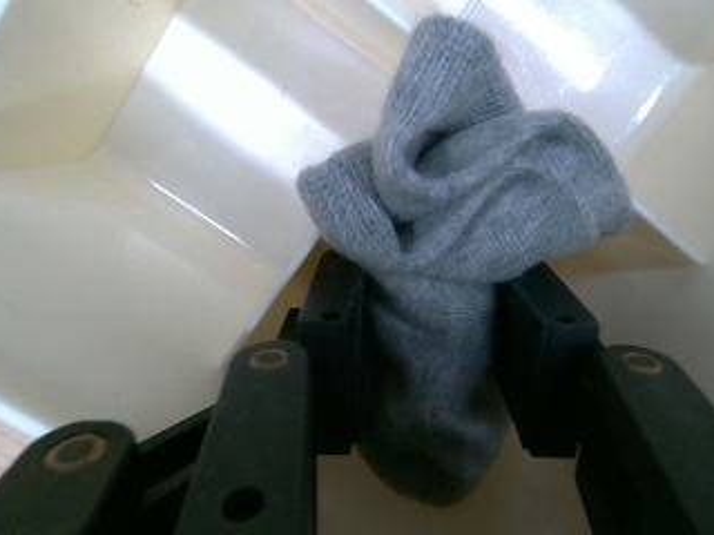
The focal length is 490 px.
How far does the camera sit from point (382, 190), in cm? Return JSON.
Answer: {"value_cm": 8.0}
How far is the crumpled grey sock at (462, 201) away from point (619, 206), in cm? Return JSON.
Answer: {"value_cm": 2.3}
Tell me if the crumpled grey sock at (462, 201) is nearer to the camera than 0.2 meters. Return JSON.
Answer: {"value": true}
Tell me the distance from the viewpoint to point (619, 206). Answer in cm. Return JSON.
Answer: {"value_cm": 6.9}
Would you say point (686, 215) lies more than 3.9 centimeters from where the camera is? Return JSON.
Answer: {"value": true}
